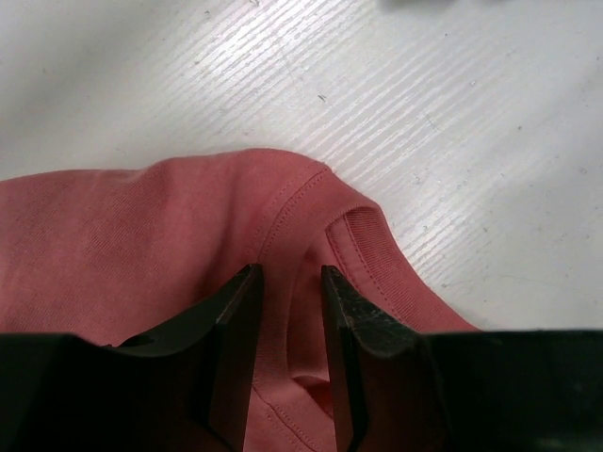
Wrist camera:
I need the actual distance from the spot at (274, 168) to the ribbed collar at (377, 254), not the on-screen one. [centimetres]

6

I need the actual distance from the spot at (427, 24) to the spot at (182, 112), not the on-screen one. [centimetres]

11

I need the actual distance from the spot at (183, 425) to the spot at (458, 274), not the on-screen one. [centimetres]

14

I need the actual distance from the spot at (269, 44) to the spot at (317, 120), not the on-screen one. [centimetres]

3

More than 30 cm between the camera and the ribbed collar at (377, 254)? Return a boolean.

False

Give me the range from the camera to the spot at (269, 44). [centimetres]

15

